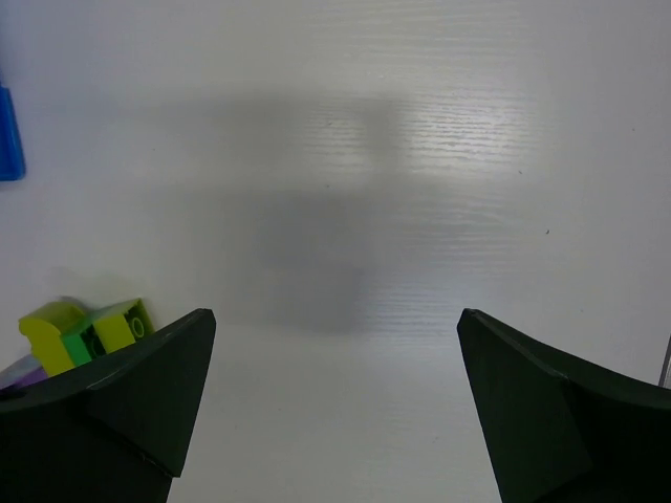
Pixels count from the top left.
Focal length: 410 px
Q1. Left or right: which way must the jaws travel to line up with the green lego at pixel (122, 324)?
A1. left

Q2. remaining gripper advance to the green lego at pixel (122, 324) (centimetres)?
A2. 5.4

